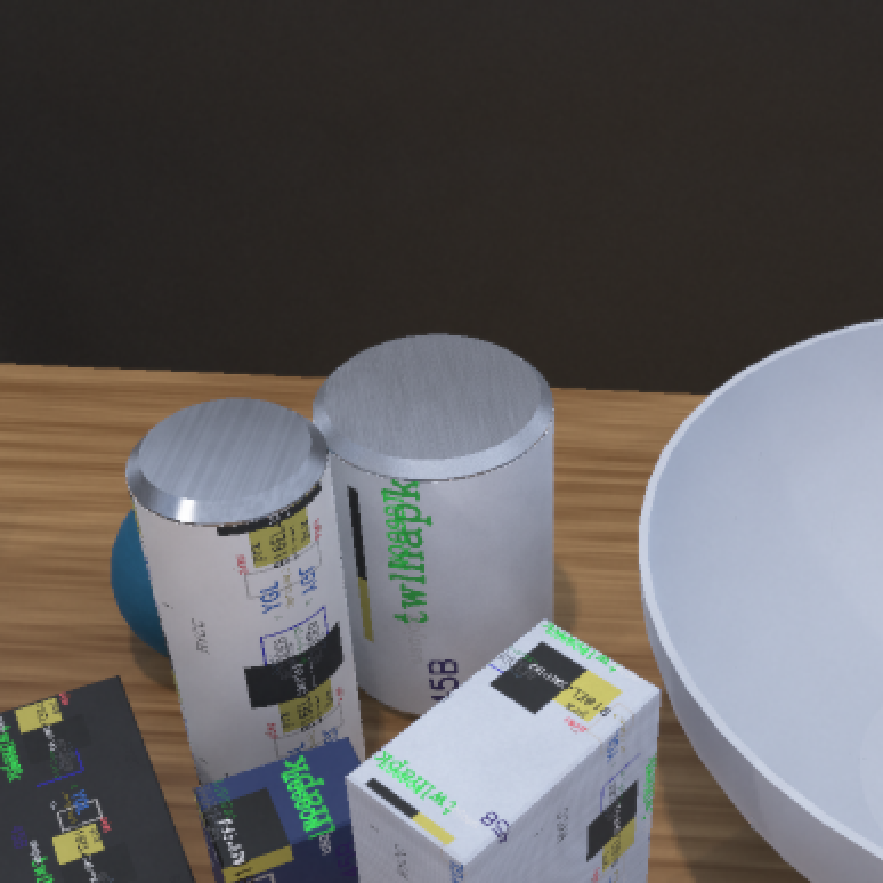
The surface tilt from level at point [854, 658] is 35°.
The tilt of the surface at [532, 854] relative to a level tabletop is 90°.
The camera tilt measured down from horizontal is 37°.
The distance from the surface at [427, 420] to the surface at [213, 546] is 8.8 centimeters.
